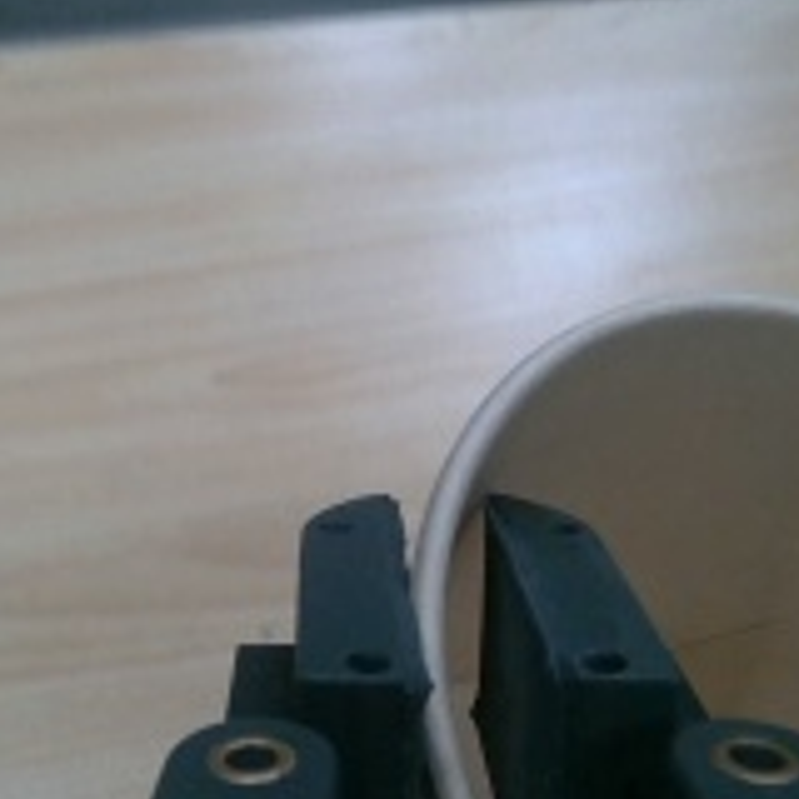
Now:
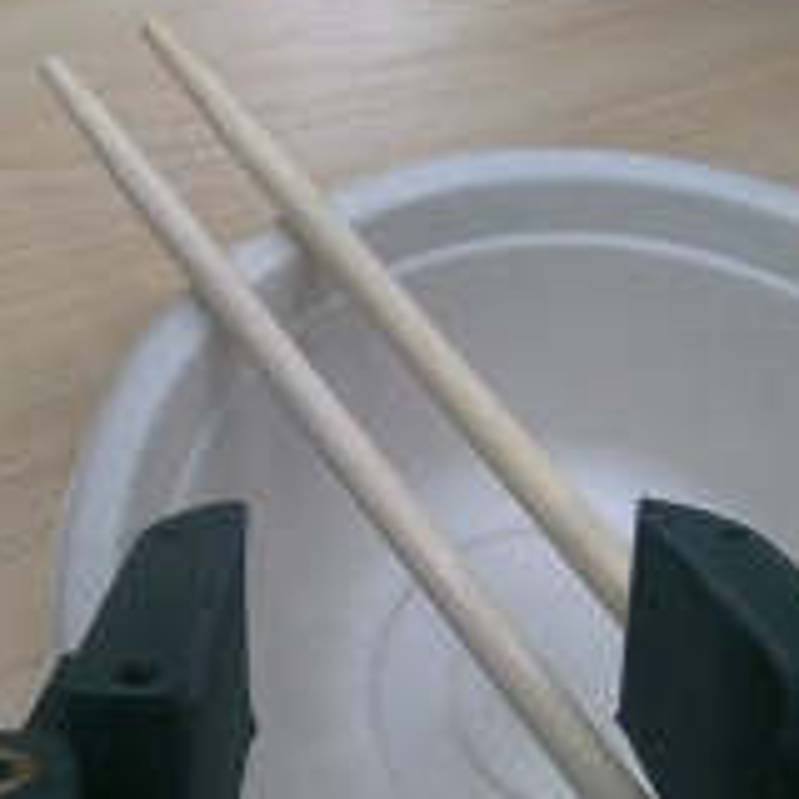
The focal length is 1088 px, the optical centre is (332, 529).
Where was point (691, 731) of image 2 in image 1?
on the gripper
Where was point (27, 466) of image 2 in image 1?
hidden
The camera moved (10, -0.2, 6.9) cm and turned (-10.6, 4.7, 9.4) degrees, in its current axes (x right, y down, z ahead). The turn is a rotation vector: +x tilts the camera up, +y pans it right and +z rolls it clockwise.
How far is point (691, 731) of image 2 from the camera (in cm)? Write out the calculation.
In image 1: it moves with the camera, so can't triangulate
Estimated depth ~ 8.8 cm
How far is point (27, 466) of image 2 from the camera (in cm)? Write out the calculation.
In image 1: hidden, so can't triangulate
Estimated depth ~ 17.4 cm
